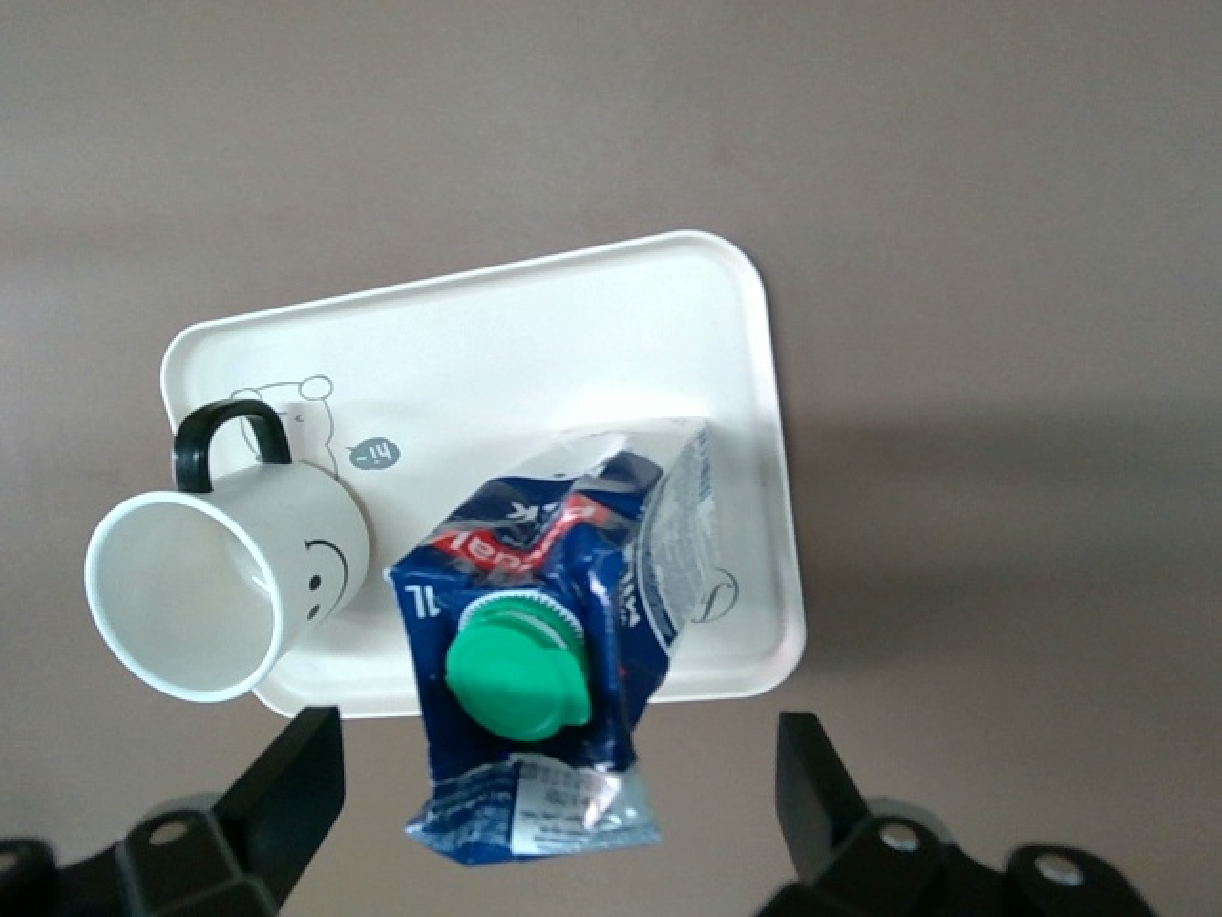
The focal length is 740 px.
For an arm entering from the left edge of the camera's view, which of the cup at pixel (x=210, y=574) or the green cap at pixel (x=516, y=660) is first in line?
the cup

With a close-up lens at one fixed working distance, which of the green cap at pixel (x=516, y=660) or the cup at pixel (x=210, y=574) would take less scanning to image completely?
the green cap

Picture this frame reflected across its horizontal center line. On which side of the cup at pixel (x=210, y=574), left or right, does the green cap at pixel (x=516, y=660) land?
right

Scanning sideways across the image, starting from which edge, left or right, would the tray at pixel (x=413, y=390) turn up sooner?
left

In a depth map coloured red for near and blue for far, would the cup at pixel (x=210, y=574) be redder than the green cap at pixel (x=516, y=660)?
no

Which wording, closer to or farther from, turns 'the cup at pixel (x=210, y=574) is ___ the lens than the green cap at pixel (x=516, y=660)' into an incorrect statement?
closer to

